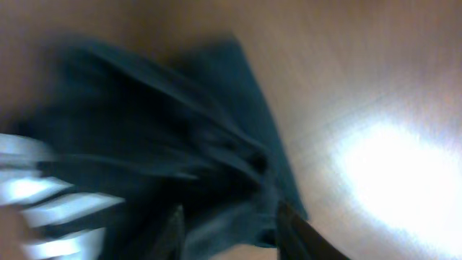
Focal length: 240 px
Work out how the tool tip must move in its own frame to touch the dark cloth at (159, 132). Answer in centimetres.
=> left 6.8 cm / down 2.8 cm / forward 13.0 cm
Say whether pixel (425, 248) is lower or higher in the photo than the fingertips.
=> lower
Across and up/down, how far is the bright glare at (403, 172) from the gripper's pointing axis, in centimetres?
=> right 18.4 cm / down 7.8 cm
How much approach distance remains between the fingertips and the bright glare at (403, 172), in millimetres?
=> approx. 133 mm
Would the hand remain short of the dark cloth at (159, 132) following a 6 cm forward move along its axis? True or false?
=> true
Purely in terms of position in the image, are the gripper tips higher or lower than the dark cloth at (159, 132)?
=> lower
